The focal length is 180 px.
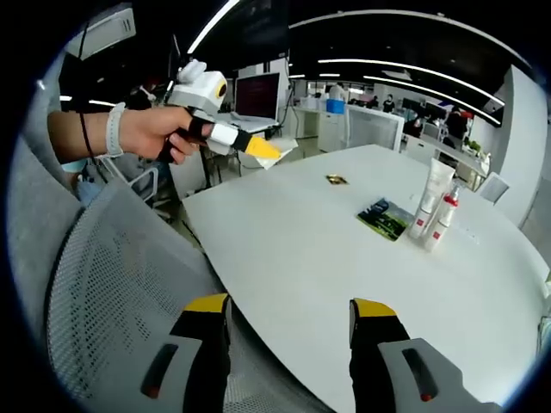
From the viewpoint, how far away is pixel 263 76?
0.630 meters

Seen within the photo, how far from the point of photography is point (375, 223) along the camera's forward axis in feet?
1.296

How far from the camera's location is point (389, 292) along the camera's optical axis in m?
0.253

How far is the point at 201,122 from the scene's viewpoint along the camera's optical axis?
0.185 meters

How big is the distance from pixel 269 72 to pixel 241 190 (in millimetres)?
554

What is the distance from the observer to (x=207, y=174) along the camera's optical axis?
5.175ft

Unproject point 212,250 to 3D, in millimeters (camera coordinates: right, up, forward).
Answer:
(-145, -68, 329)

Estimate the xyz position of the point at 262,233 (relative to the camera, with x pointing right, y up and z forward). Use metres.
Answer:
(-0.051, -0.036, 0.370)

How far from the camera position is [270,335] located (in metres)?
0.207

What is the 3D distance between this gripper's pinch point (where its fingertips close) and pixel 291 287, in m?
0.155

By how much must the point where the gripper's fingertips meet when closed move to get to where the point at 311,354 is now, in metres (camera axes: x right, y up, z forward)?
(0.020, -0.125, 0.058)

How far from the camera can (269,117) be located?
70.8 centimetres

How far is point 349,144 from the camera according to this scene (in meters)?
1.281

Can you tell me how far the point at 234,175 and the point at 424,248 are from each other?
81.93 inches

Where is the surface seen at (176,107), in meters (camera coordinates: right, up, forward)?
(-0.142, 0.141, 0.171)

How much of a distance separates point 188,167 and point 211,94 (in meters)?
1.734

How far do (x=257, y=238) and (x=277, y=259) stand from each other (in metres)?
0.067

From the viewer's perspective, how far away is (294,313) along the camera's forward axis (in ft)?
0.773

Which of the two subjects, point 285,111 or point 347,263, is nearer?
point 347,263

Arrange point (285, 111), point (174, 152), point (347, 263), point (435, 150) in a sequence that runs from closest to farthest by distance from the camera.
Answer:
point (174, 152), point (347, 263), point (435, 150), point (285, 111)

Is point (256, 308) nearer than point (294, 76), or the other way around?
point (256, 308)

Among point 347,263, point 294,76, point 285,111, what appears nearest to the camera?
point 347,263

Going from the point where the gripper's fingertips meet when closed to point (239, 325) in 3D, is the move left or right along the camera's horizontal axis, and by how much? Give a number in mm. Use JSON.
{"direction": "left", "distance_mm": 81}

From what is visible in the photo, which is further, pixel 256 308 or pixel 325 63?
pixel 325 63

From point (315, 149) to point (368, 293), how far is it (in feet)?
10.614

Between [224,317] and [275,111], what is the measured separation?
0.773 m

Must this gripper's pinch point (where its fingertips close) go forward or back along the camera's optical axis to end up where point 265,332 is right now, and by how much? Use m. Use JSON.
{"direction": "forward", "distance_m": 0.083}
